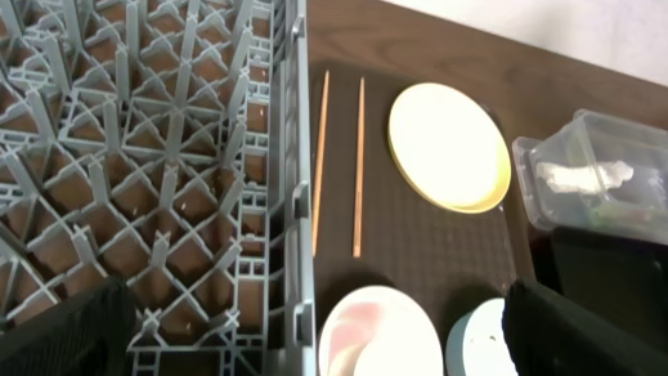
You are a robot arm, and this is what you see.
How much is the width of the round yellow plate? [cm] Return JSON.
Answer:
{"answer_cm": 18.6}
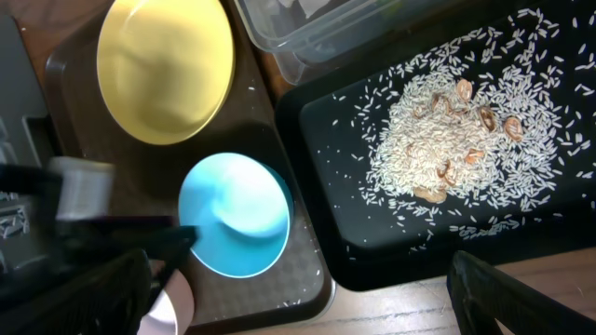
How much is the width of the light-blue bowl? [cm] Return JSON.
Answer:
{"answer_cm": 11.5}
